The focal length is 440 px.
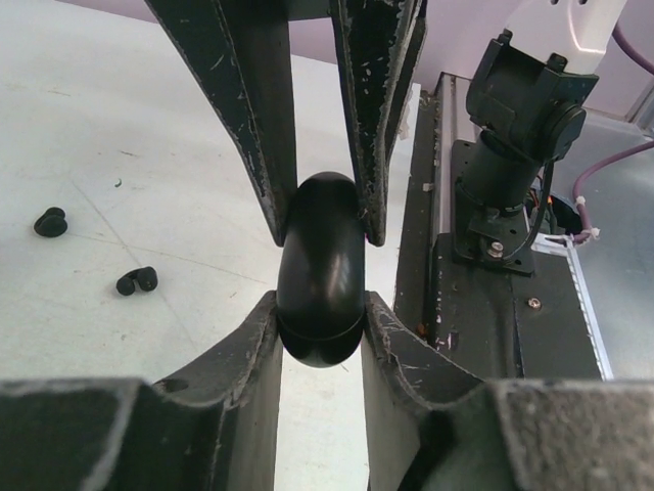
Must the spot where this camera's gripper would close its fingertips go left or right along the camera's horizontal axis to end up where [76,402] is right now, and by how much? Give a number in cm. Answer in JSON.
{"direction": "left", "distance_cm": 1.9}

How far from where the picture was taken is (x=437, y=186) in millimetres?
455

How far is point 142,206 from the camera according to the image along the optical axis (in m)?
0.369

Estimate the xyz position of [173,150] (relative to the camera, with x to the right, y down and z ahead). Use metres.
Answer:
(-0.150, -0.092, 0.431)

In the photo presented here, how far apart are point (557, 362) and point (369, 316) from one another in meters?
0.252

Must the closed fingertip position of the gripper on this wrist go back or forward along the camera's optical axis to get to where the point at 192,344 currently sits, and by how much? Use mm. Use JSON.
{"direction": "forward", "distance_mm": 134}

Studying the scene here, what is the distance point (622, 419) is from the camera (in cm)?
3.2

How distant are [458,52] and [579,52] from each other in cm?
38.4

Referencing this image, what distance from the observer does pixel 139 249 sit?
335 millimetres

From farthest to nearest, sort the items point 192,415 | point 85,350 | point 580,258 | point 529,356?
point 580,258 → point 529,356 → point 85,350 → point 192,415

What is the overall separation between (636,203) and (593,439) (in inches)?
22.03

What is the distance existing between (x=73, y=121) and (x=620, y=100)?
0.730m

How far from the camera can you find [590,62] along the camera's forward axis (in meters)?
0.304

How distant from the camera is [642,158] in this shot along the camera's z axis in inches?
22.15

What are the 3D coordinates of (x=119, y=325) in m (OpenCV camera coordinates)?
(-0.135, 0.052, 0.286)

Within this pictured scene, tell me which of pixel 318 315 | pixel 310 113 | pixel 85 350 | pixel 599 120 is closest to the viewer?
pixel 318 315

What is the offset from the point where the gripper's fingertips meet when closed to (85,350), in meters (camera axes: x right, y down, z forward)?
(-0.148, 0.046, 0.121)

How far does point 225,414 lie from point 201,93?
523mm

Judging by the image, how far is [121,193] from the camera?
1.235 ft

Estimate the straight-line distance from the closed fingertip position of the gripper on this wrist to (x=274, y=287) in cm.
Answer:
18.3

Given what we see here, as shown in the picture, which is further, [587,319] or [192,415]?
[587,319]

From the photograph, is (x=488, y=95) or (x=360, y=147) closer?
(x=360, y=147)

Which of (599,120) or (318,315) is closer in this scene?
(318,315)

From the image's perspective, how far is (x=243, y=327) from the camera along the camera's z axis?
0.109m

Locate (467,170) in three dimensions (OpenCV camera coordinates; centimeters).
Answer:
(13.3, -7.1, 41.4)

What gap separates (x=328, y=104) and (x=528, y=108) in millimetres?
280

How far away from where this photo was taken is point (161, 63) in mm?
562
